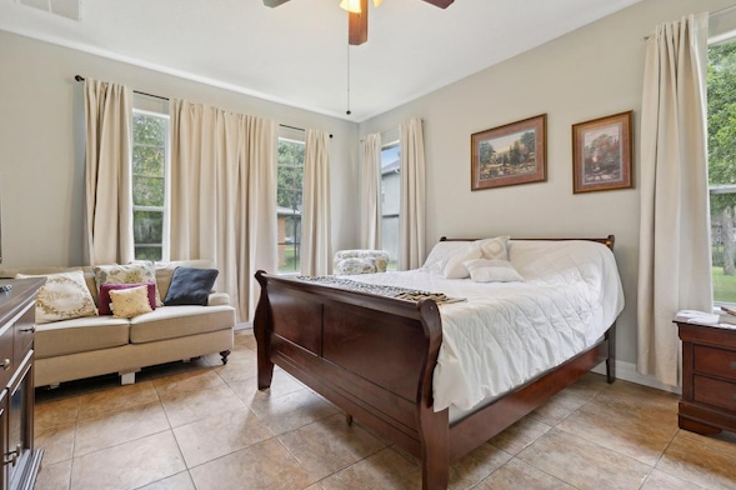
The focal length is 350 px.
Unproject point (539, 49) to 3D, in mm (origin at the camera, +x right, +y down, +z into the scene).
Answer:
(1575, -1810, 3240)

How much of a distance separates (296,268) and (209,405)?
268 cm

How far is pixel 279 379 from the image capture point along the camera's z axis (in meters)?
2.77

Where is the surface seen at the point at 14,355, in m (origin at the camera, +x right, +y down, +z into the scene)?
(-1.23, 0.38, 1.16)

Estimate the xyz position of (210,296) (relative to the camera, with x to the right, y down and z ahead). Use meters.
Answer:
(-1.49, 0.49, 3.22)

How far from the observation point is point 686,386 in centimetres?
209

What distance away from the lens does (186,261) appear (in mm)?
3539

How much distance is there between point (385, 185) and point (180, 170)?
2.63 m

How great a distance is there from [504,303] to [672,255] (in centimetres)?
157

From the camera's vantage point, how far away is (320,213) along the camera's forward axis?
4810 millimetres

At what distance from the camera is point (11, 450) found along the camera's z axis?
1.18 meters

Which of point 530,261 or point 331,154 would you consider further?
point 331,154

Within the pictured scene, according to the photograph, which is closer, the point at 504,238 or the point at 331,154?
the point at 504,238

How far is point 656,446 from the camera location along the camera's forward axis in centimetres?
191

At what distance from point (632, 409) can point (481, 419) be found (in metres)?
1.45

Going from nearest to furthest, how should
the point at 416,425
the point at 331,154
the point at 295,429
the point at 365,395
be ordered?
the point at 416,425, the point at 365,395, the point at 295,429, the point at 331,154

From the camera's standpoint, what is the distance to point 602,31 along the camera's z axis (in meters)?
2.87

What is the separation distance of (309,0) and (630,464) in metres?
3.53

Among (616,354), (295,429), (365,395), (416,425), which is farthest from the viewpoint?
(616,354)

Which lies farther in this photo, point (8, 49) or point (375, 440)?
point (8, 49)

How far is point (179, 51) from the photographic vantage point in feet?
10.8

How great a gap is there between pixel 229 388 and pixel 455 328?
6.40ft

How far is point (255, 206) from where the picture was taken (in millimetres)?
4186
